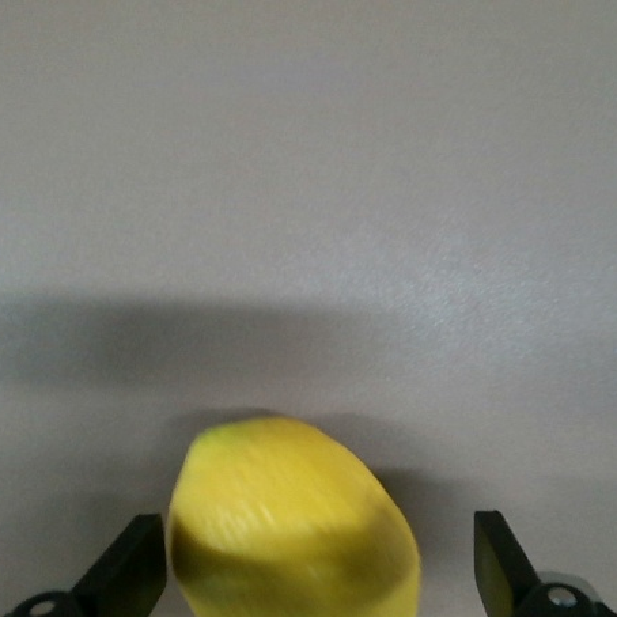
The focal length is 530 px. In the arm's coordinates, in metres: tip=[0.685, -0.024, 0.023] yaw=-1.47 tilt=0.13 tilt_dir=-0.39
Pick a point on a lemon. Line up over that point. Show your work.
Lemon: pixel (291, 537)
Going straight down, the gripper lands at: (320, 519)
Gap right in the picture ≈ -0.007 m
Gap up in the picture ≈ 0.009 m (measured in the arm's xy plane; from this camera angle, the point appears below the landing spot)
Picture right, in the arm's axes = (cos(yaw), sin(yaw)) = (cos(-1.47), sin(-1.47)) = (0.101, -0.995)
Picture up, in the arm's axes = (-sin(yaw), cos(yaw)) = (0.995, 0.101)
Move = gap right × picture right + gap up × picture up = -0.007 × (0.101, -0.995) + 0.009 × (0.995, 0.101) = (0.008, 0.008) m
Target = tip + move = (0.685, -0.024) + (0.008, 0.008) = (0.693, -0.016) m
Length of the move = √(0.008² + 0.008²) = 0.011 m
Lined up already (within 0.02 m)? 0.011 < 0.02, so yes
